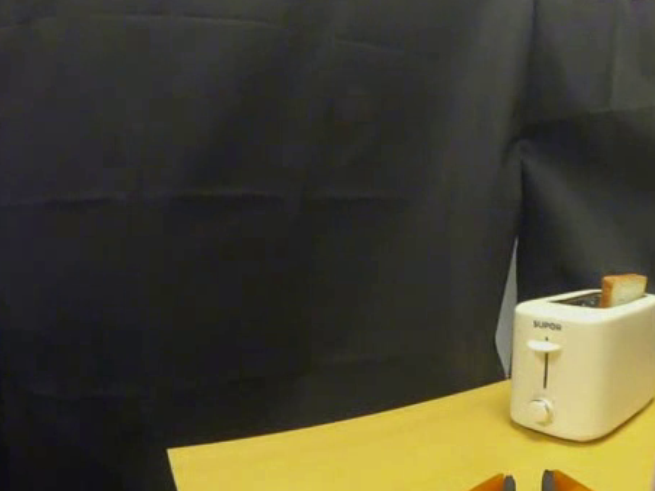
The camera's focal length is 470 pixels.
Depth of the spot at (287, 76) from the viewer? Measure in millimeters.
Seen from the camera, the spot at (287, 76) lies at a depth of 800 mm.

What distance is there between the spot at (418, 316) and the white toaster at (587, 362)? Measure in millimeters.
The spot at (418, 316) and the white toaster at (587, 362) are 499 mm apart.

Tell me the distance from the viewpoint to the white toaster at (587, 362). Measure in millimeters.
Relative to the camera, the white toaster at (587, 362) sits at a depth of 398 mm.

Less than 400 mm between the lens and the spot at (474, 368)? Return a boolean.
false

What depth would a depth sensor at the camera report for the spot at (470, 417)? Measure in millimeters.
Seen from the camera, the spot at (470, 417) lies at a depth of 540 mm.

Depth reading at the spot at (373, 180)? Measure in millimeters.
The distance between the lens and the spot at (373, 180) is 860 mm.

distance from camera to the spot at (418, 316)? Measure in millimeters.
The estimated depth of the spot at (418, 316) from the camera is 891 mm.

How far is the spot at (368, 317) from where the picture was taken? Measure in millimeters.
The spot at (368, 317) is at a depth of 859 mm.

